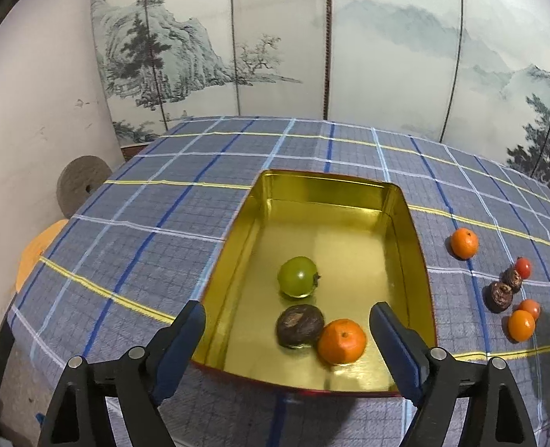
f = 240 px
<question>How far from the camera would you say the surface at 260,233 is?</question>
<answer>Around 0.281 meters.</answer>
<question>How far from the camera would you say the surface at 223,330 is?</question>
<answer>Around 0.193 meters.</answer>
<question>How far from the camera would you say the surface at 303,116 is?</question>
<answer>Around 0.934 meters.</answer>
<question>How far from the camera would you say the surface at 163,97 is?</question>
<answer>Around 1.145 meters.</answer>
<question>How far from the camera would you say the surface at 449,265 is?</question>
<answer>Around 0.229 meters.</answer>
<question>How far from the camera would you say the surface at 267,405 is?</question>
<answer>Around 0.144 meters.</answer>
